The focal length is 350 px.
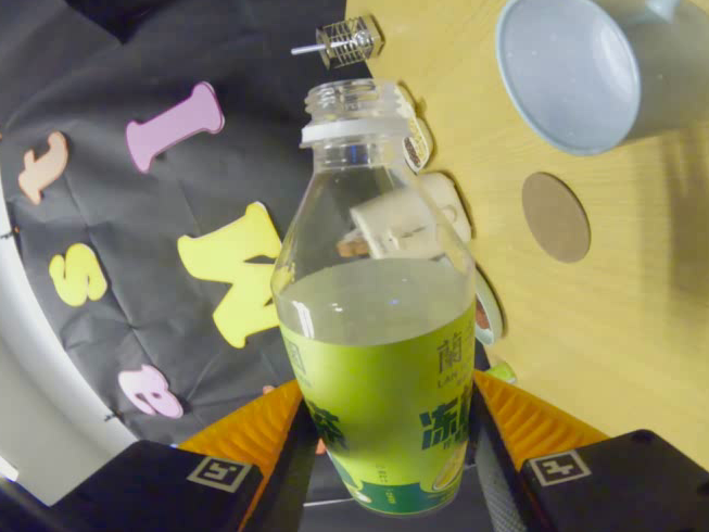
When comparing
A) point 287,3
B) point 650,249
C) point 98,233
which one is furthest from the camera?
point 98,233

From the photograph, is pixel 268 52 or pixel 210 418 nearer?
pixel 268 52

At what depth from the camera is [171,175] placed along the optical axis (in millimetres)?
759

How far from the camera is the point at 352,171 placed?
8.3 cm

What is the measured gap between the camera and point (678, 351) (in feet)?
0.557

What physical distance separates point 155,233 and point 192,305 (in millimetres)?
233

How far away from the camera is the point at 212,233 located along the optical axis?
31.39 inches

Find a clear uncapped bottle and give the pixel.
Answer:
[377, 300]

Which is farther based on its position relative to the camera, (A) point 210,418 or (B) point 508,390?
(A) point 210,418

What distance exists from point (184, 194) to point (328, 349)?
2.737 feet

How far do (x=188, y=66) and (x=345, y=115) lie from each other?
0.907m

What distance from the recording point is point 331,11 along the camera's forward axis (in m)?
0.622

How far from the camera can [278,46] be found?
2.159 ft

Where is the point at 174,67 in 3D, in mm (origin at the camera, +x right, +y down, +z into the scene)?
(-497, -565, 676)

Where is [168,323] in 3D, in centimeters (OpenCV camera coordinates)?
(-52.2, 19.4, 86.8)

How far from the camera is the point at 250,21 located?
633mm

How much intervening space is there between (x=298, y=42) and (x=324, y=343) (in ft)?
2.795

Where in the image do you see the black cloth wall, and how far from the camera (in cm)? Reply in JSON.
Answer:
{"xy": [124, 267], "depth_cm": 82.8}

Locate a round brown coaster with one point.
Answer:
(555, 216)

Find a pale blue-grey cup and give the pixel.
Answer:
(607,66)

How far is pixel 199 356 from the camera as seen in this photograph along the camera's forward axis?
2.930 ft
